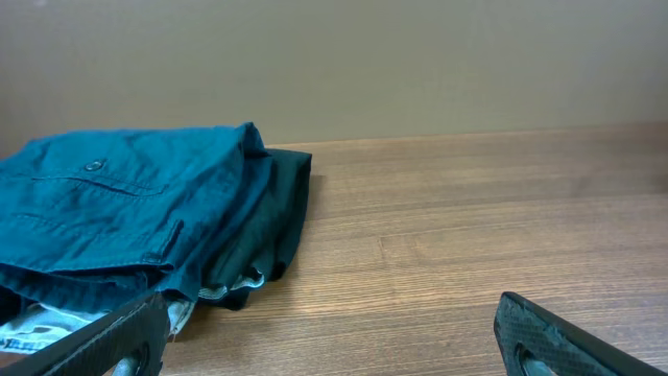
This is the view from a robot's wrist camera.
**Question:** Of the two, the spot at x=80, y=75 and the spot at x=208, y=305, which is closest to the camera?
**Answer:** the spot at x=208, y=305

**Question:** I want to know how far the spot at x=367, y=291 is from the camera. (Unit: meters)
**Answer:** 0.317 metres

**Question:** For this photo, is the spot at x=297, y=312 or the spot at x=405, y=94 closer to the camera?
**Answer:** the spot at x=297, y=312

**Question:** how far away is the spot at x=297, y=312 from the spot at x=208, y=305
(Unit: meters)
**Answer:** 0.083 metres

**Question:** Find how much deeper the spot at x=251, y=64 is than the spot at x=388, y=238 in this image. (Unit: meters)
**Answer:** 0.159 metres

